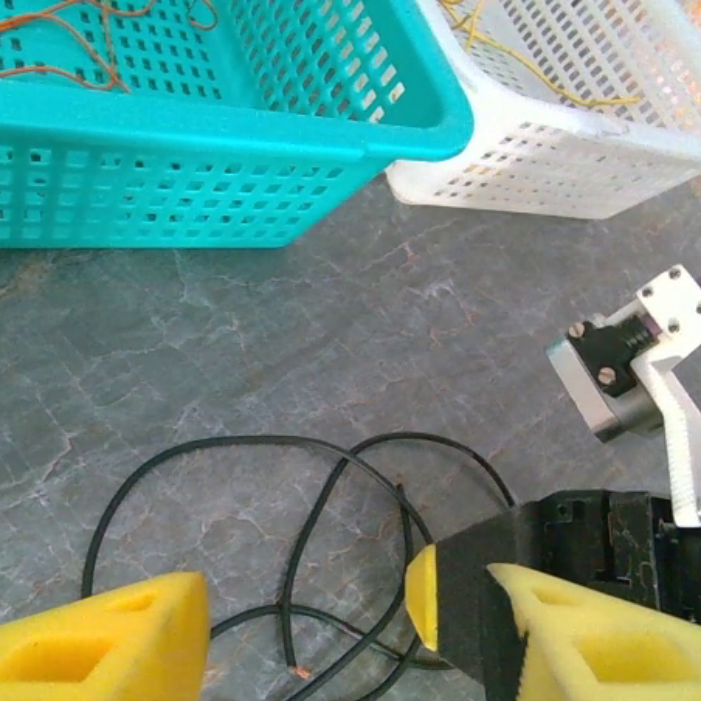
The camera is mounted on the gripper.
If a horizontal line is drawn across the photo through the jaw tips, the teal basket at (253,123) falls above it.
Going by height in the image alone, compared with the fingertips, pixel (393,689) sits lower.
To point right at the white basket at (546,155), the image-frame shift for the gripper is up.
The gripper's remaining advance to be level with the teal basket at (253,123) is 12.8 centimeters.
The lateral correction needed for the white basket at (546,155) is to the right.
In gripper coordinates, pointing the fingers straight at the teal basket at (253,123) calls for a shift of 2.7 centimeters to the left and 6.0 centimeters up.
